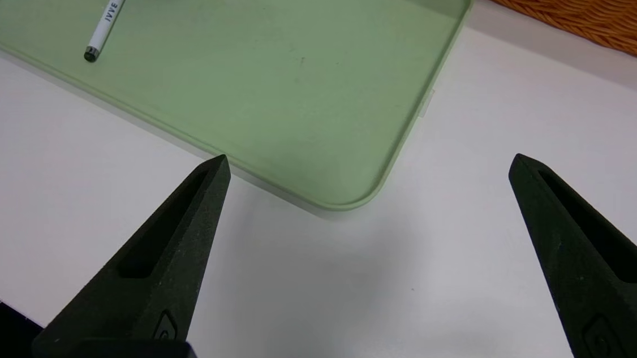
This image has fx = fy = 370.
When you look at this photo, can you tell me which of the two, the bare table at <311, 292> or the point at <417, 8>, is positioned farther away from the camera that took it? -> The point at <417, 8> is farther.
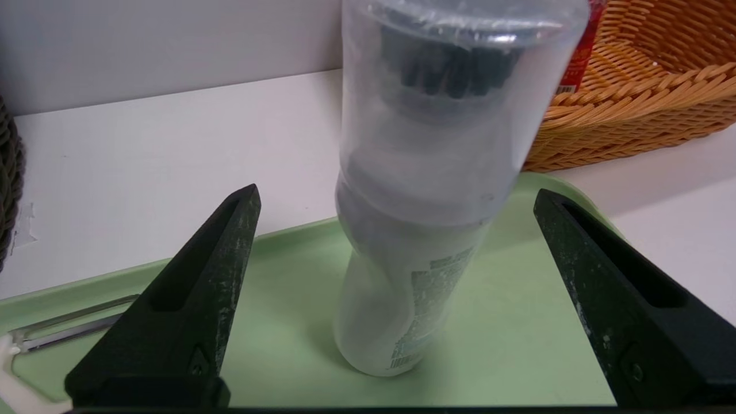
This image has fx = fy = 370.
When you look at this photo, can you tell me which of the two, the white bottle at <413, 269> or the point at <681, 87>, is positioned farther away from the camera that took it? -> The point at <681, 87> is farther.
